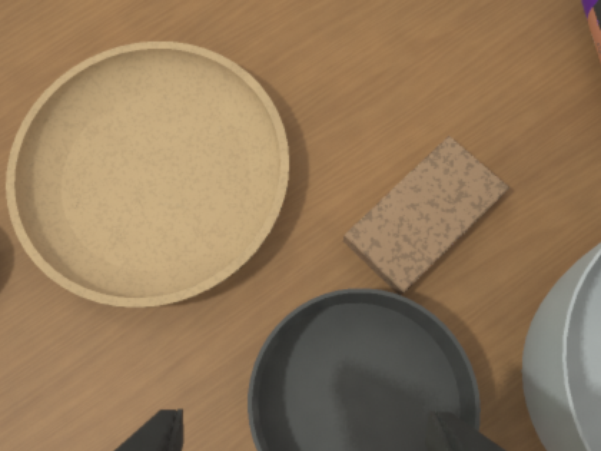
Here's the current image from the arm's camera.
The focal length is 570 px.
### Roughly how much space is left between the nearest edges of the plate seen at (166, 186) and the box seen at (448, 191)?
3.4 centimetres

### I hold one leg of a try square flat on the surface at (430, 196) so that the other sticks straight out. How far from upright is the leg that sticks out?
0 deg

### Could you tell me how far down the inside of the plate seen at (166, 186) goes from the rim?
1.6 centimetres

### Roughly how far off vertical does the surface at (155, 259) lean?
90 deg

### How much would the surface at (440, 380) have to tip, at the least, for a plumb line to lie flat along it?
90 deg

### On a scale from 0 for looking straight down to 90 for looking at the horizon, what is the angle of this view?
18 deg

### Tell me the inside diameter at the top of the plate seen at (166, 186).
13.9 centimetres

